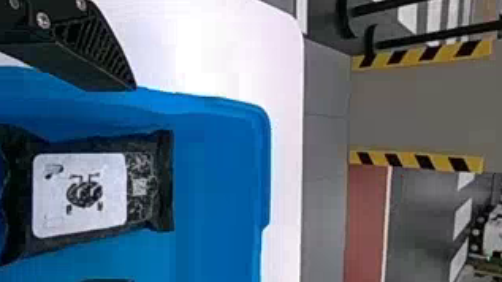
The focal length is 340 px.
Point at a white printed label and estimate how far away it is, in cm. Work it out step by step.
Position in the image: (79, 181)
Edge pixels: (34, 195), (125, 195)
Span in pixels = 125 - 34 = 91 px
Real span ~ 6.3 cm
Distance = focal length * real span / span in pixels = 340 * 6.3 / 91 = 23.5 cm
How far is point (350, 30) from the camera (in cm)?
220.6
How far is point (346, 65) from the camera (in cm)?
224.9
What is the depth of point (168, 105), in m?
0.253
